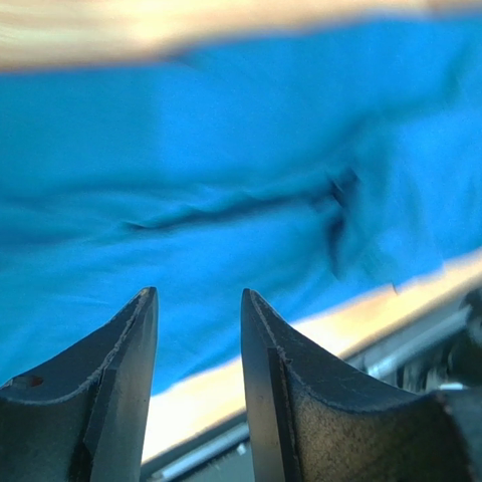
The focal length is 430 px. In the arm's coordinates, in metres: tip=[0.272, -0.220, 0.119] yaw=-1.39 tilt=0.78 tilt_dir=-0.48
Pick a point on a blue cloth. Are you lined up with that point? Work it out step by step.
Blue cloth: pixel (264, 165)
Where the gripper would land if lowered vertically: (102, 232)
Error right in the image ≈ 0.107 m
Error up in the image ≈ 0.030 m
Image right, in the arm's axes = (cos(yaw), sin(yaw)) = (cos(-1.39), sin(-1.39)) = (0.180, -0.984)
Image up, in the arm's axes = (-sin(yaw), cos(yaw)) = (0.984, 0.180)
Move = error right × image right + error up × image up = 0.107 × (0.180, -0.984) + 0.030 × (0.984, 0.180) = (0.049, -0.100) m
New position = tip + move = (0.272, -0.220) + (0.049, -0.100) = (0.321, -0.320) m
Distance to move = √(0.049² + (-0.100)²) = 0.111 m
Lined up (within 0.02 m)? 0.111 ≥ 0.02, so no
